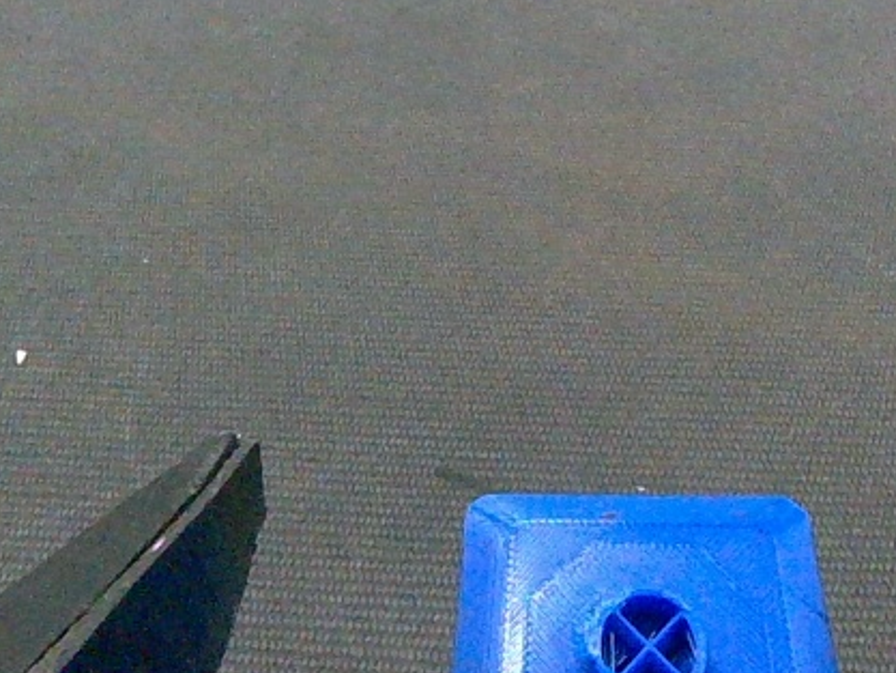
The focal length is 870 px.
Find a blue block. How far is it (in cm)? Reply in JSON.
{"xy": [630, 622], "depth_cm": 9.6}
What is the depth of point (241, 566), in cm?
9.5
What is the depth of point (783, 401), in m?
0.206
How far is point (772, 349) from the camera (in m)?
0.216
